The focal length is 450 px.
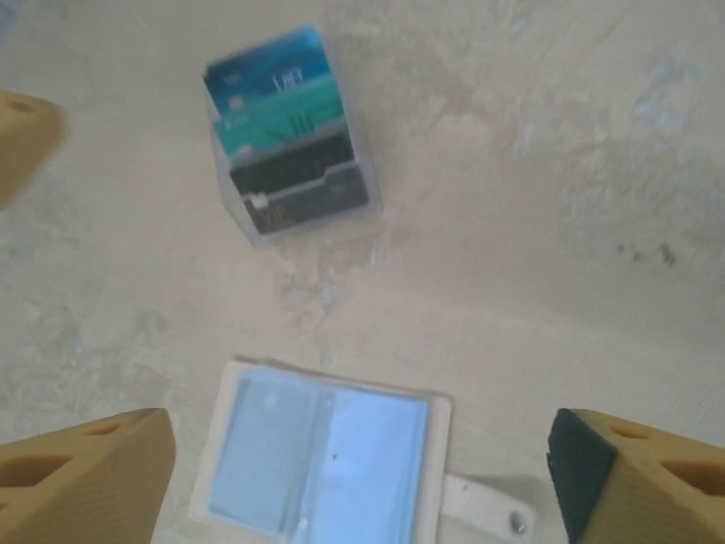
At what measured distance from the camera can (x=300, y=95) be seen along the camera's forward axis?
31.0cm

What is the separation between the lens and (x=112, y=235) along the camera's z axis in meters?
0.401

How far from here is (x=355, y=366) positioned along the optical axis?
0.299 metres

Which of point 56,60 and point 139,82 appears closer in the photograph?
point 139,82

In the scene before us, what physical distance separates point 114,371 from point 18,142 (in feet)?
0.833

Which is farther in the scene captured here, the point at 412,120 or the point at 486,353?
the point at 412,120

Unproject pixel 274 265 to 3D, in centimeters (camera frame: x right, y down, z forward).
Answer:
(-6.5, -0.3, 34.1)

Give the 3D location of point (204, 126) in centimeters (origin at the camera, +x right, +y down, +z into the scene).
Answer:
(-14.4, -13.2, 41.1)

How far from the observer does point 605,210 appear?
28.4 cm

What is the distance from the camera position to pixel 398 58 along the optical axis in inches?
14.62

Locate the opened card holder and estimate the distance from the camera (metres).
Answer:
(323,459), 0.280 metres

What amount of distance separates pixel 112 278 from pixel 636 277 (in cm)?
39.9

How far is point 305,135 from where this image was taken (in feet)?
1.012

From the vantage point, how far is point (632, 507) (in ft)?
0.223

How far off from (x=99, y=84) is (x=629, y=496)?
572 millimetres

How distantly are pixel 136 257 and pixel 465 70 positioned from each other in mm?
314

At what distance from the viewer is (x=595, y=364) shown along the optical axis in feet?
0.847

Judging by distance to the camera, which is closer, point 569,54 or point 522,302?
point 522,302
